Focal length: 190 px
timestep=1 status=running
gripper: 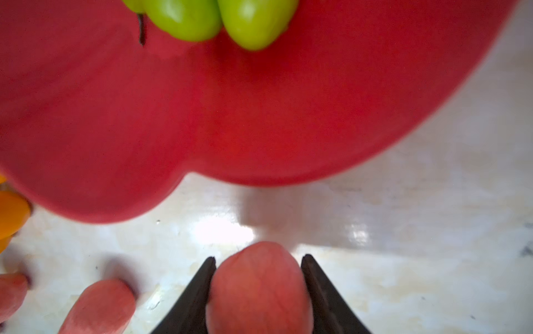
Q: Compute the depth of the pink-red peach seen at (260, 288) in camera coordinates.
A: Estimated at 6.9 cm.
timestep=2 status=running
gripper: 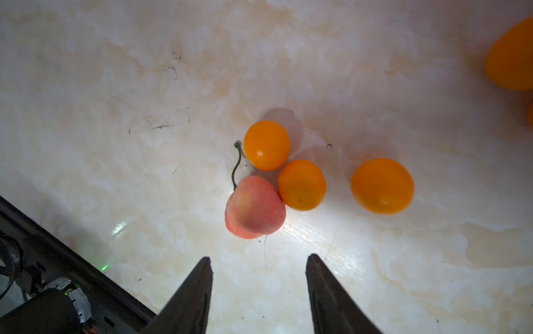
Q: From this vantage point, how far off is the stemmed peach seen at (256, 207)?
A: Roughly 11.6 cm.
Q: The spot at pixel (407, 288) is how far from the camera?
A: I'd say 13.6 cm.
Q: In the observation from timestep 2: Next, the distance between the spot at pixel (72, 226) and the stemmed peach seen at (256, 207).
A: Around 24.7 cm.
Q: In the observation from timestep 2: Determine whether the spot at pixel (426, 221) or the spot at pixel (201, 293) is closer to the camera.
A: The spot at pixel (201, 293) is closer.
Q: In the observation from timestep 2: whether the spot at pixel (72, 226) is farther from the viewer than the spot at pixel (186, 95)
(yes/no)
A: Yes.
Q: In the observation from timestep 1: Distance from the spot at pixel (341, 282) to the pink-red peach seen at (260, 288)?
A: Straight line: 6.5 cm.
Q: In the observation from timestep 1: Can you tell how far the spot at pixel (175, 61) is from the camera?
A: About 9.4 cm from the camera.
